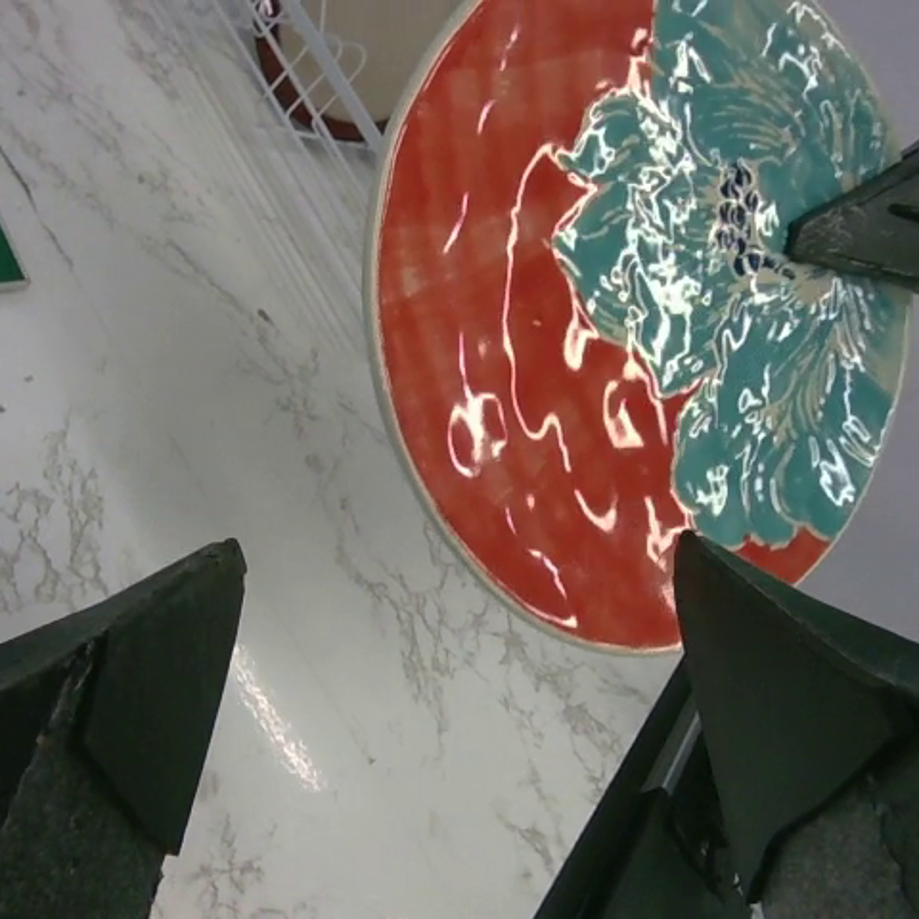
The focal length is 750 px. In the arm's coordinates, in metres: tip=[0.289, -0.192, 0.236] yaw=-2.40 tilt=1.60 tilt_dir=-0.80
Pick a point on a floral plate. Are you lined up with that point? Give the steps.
Floral plate: pixel (611, 372)
Where the gripper would land if lowered vertically: (64, 822)
Offset right in the picture: about 0.058 m
Offset up in the picture: about 0.093 m
Picture right, in the arm's axes = (cos(yaw), sin(yaw)) = (cos(-2.40), sin(-2.40)) = (-0.737, -0.675)
Picture up, in the arm's axes = (-sin(yaw), cos(yaw)) = (0.675, -0.737)
Move = offset right * picture right + offset up * picture up = 0.058 * (-0.737, -0.675) + 0.093 * (0.675, -0.737) = (0.020, -0.108) m
New position = tip + move = (0.289, -0.192) + (0.020, -0.108) = (0.309, -0.300) m
Length of the move = sqrt(0.020^2 + (-0.108)^2) = 0.110 m
Lined up (within 0.02 m)? 0.110 >= 0.02, so no
